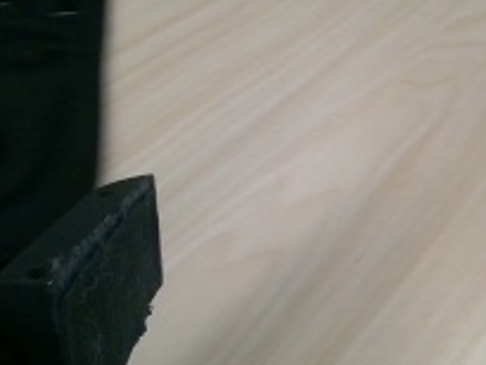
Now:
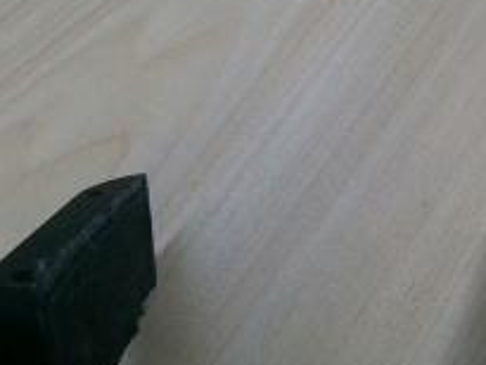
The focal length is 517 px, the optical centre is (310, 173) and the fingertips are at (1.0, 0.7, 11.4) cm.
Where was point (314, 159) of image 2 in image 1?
[374, 281]
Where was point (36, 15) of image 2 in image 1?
[227, 165]
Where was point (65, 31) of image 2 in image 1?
[244, 180]
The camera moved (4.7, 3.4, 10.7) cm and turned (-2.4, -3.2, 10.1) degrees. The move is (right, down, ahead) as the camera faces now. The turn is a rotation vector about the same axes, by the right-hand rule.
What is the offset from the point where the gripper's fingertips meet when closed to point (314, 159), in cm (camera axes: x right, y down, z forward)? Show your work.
Match in image 1: (374, 281)
Lens distortion: small
Corrected for the turn = (374, 281) rotated by (2.4, 3.2, -10.1) degrees = (419, 244)
Parallax in x = 419 - 314 = 105 px
Pixels from centre = 419 - 310 = 109 px
Depth = (focal length * move right - pixels from centre * move ahead) / parallax = (517 * 4.7 - 109 * 10.7) / 105 = (2429.9 - 1166.3) / 105 = 1263.6 / 105 = 12.0 cm
Right of the camera = (x - centre x) * depth / focal length = (314 - 310) * 12.0 / 517 = 0.1 cm
Down from the camera = (y - centre y) * depth / focal length = (159 - 173) * 12.0 / 517 = -0.3 cm
Offset = (right, down, depth) - fingertips = (0.1, -0.3, 12.0) - (1.0, 0.7, 11.4) = (-0.9, -1.0, 0.6) cm
If I closed now, would that point be between the fingertips? maybe
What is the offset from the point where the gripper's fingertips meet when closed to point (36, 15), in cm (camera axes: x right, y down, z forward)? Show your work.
Match in image 1: (227, 165)
Lens distortion: small
Corrected for the turn = (227, 165) rotated by (2.4, 3.2, -10.1) degrees = (254, 156)
Parallax in x = 254 - 36 = 218 px
Pixels from centre = 254 - 310 = -56 px
Depth = (focal length * move right - pixels from centre * move ahead) / parallax = (517 * 4.7 - (-56) * 10.7) / 218 = (2429.9 - (-599.2)) / 218 = 3029.1 / 218 = 13.9 cm
Right of the camera = (x - centre x) * depth / focal length = (36 - 310) * 13.9 / 517 = -7.4 cm
Down from the camera = (y - centre y) * depth / focal length = (15 - 173) * 13.9 / 517 = -4.2 cm
Offset = (right, down, depth) - fingertips = (-7.4, -4.2, 13.9) - (1.0, 0.7, 11.4) = (-8.4, -4.9, 2.5) cm
If I closed now, would that point be between the fingertips? no
